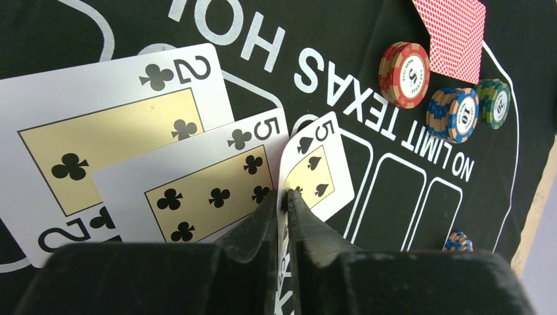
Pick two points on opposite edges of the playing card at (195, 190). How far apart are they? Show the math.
Actual span: about 7.8 cm
Edges: (113, 219), (279, 161)
Span in pixels = sqrt((279 - 113)^2 + (219 - 161)^2) = 176 px
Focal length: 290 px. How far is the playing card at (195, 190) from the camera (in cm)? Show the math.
Distance from the camera = focal length * actual span / span in pixels = 290 * 7.8 / 176 = 12.9 cm
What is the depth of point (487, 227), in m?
0.347
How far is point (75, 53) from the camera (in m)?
0.094
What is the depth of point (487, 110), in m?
0.240
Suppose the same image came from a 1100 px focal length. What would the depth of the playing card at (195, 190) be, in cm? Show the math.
Distance from the camera = focal length * actual span / span in pixels = 1100 * 7.8 / 176 = 48.8 cm
